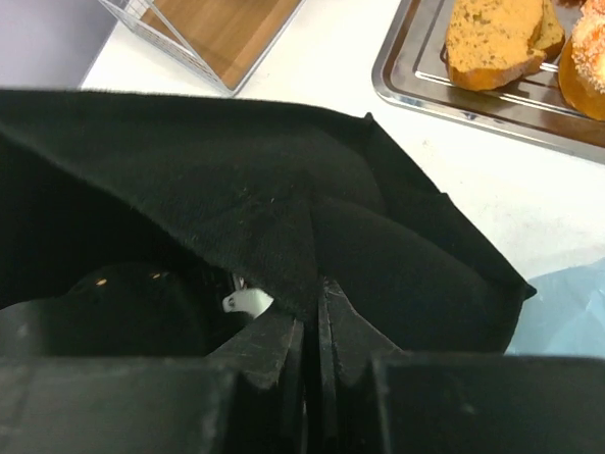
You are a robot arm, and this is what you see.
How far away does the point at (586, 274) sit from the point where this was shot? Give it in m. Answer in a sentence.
It's roughly 0.336 m from the lens.
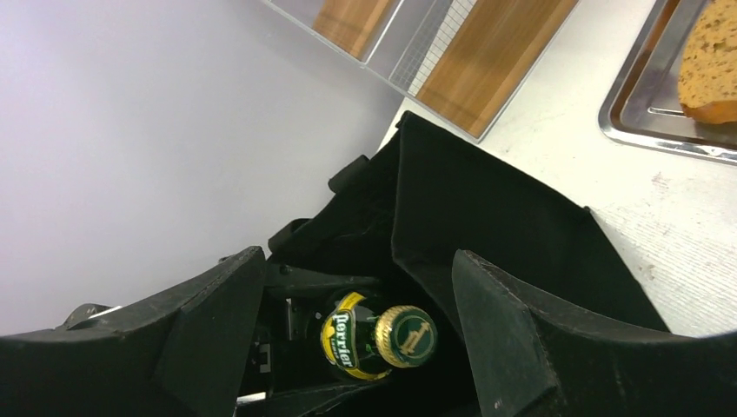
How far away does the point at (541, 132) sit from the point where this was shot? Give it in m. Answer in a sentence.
It's roughly 0.517 m from the lens.
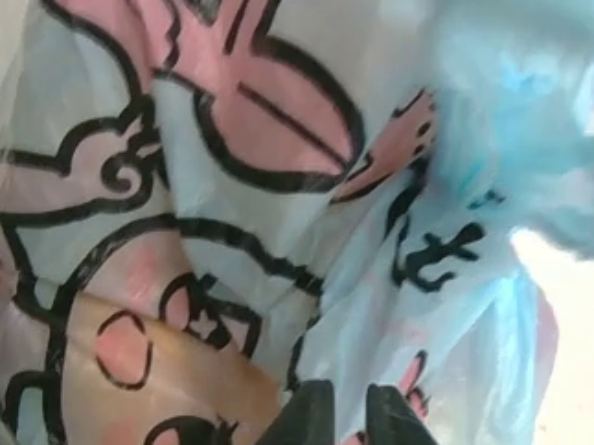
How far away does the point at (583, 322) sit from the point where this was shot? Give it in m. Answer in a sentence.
It's roughly 0.468 m from the lens.
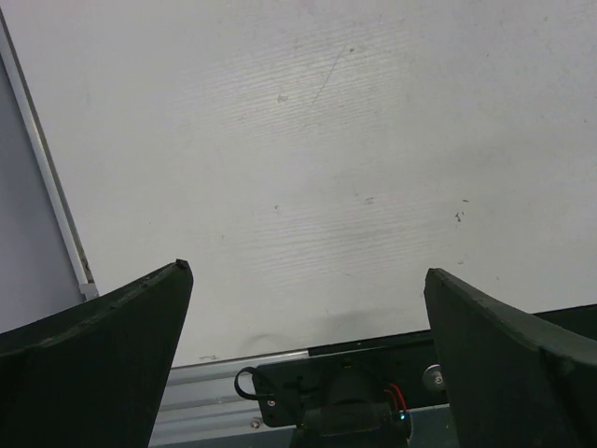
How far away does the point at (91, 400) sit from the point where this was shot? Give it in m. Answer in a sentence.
It's roughly 0.090 m from the lens.
